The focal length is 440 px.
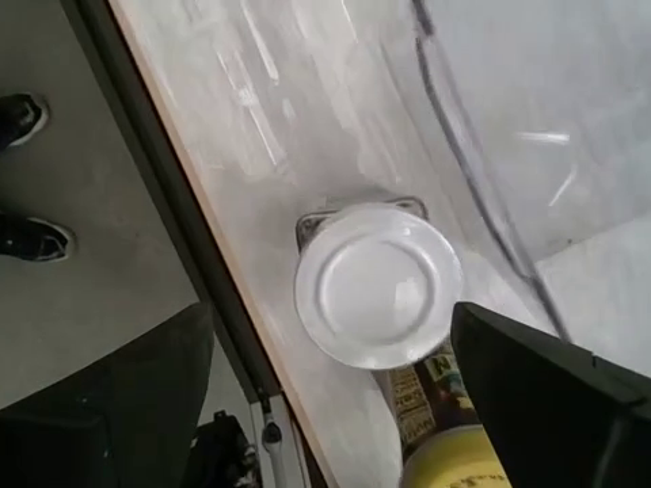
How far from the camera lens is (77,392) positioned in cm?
6.0

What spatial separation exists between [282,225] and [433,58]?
0.11 meters

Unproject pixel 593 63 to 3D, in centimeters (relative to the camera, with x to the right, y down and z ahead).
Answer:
(13.0, -8.9, 22.3)

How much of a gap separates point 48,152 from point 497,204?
47.32 inches

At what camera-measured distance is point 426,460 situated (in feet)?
0.50

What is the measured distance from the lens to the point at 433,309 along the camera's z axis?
14.3 cm

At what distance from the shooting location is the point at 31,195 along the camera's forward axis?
111.2cm

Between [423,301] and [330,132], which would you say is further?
[330,132]

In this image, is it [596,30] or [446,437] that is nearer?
[446,437]

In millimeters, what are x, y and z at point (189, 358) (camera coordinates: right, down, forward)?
(-27, 23, 85)

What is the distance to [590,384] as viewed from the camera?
0.07 meters

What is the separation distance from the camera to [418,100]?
227mm

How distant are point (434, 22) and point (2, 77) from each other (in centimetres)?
126.1

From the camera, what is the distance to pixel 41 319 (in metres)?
1.17

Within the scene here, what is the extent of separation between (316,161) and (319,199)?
2.0cm

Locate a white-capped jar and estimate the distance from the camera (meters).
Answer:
(379, 283), 0.142 meters

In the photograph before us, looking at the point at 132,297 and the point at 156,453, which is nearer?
the point at 156,453

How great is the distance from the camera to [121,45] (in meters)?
0.21
